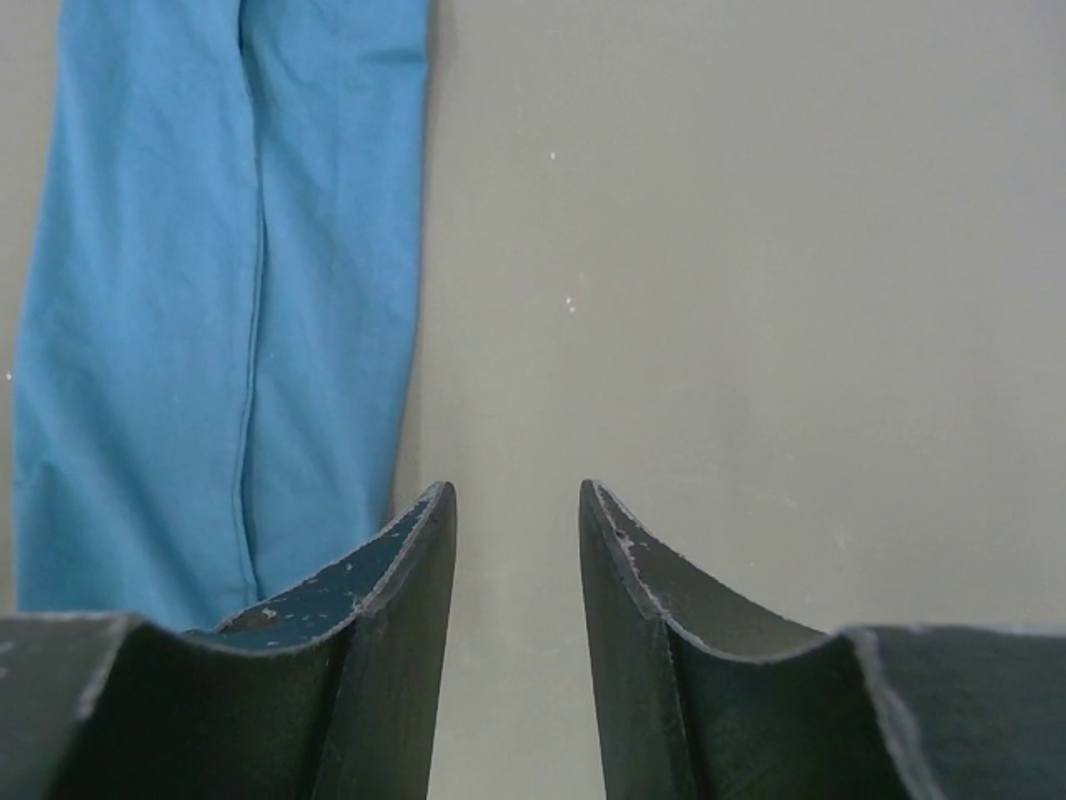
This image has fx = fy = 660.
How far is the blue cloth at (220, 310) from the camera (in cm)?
33.8
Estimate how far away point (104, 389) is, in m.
0.321
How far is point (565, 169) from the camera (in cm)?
35.5
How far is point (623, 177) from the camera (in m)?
0.354
